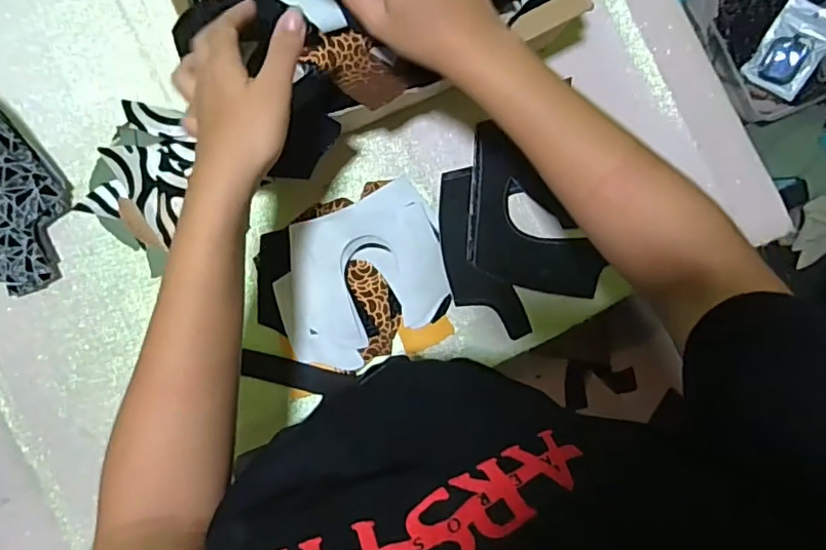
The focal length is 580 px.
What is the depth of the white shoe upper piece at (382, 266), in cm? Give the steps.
Endpoints: (258, 320), (440, 240)
Physical span ≈ 19.0 cm
Apparent span = sqrt((440 - 258)^2 + (320 - 240)^2) = 199 px
Depth = focal length * physical span / apparent span = 580 * 19.0 / 199 = 55.4 cm
